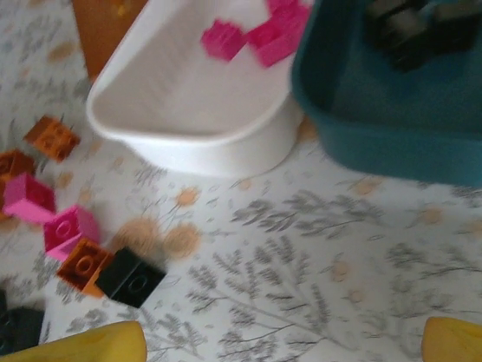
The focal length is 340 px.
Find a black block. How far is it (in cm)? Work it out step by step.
Pixel: (130, 278)
Edge pixels: (107, 266), (150, 293)
Size in the image = √((150 - 107)² + (293 - 266)²) = 51 px
Actual size ≈ 3.5 cm
Depth = focal length × actual size / size in the image = 340 × 3.5 / 51 = 23.3 cm
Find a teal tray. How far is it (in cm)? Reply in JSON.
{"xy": [466, 119], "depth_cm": 23.9}
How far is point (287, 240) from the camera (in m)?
0.234
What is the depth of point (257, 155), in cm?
23.4
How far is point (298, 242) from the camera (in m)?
0.231
